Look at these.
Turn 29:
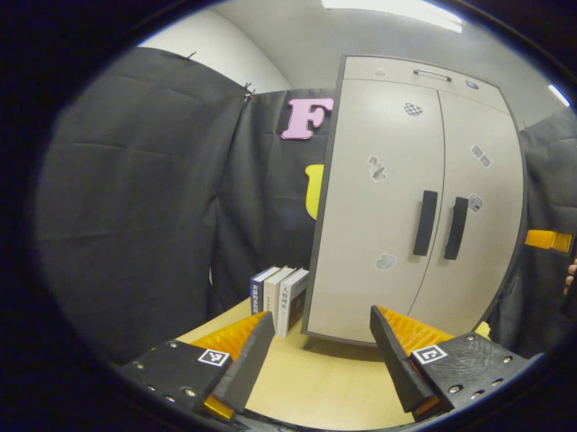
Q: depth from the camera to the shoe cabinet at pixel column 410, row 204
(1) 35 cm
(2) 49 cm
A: 1
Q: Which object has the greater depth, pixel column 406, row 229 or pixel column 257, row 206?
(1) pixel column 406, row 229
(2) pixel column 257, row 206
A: 2
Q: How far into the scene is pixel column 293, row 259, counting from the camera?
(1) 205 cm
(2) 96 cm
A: 2
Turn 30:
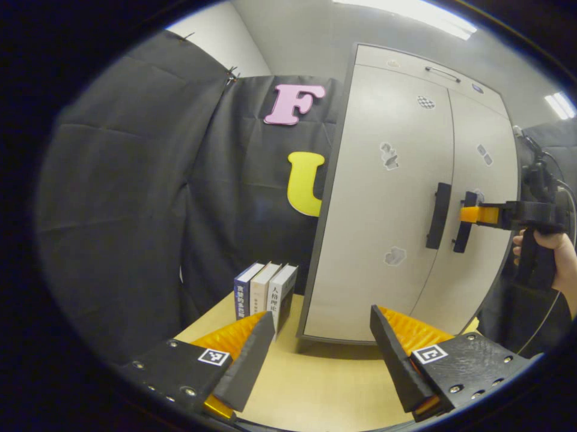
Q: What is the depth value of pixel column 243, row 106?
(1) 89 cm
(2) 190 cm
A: 1
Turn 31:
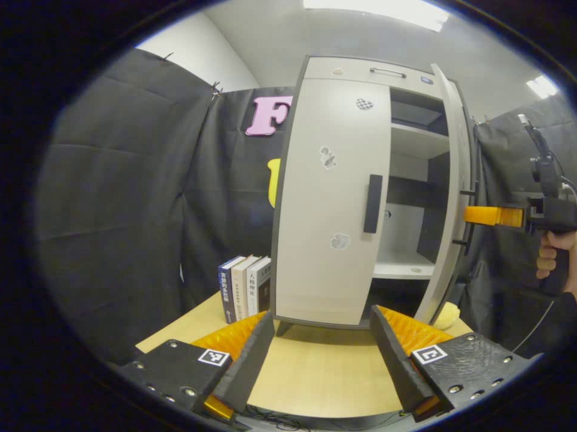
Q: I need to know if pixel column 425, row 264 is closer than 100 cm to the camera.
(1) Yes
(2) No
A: 1
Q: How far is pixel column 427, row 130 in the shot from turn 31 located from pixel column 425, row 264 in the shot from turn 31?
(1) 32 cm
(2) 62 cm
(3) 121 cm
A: 2
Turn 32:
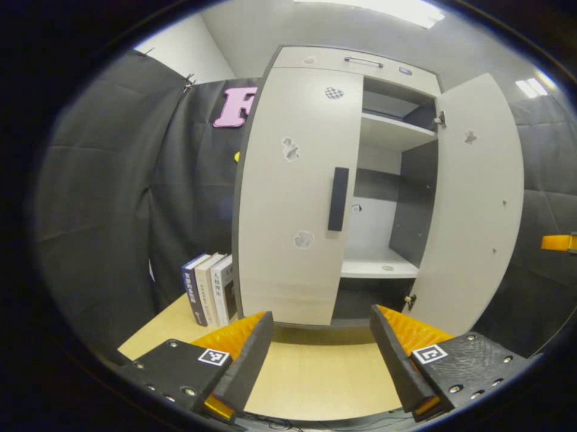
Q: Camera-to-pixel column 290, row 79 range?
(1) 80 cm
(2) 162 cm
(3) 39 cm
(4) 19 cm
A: 3
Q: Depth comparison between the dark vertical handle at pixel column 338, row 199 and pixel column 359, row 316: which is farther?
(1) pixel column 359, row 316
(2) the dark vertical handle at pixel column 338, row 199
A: 1
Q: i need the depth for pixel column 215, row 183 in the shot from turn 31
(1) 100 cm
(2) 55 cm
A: 1
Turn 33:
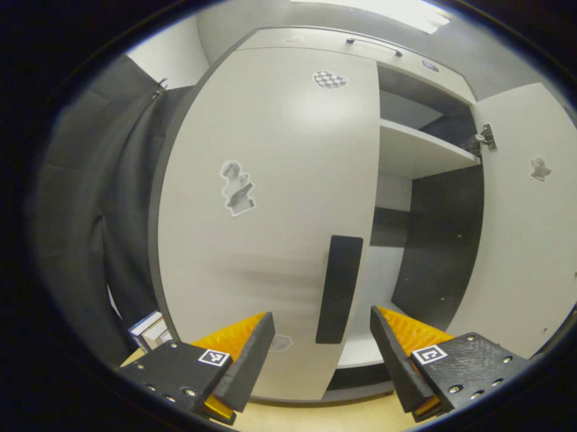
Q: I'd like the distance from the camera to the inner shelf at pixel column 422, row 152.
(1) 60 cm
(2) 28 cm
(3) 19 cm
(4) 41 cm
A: 2
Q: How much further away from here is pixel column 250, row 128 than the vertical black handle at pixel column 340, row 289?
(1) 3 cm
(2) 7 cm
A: 1
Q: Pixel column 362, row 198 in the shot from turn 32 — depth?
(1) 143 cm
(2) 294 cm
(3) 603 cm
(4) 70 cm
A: 4
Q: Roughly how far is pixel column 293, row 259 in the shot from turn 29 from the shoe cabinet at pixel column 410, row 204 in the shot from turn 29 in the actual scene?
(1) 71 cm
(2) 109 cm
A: 1
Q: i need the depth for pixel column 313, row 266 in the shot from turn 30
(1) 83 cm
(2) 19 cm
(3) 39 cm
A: 3
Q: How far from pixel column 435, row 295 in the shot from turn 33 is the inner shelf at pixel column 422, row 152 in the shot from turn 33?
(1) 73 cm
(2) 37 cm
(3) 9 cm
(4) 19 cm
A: 2
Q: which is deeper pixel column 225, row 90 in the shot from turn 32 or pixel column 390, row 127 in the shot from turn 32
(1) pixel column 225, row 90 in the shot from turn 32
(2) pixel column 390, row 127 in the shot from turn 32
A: 1
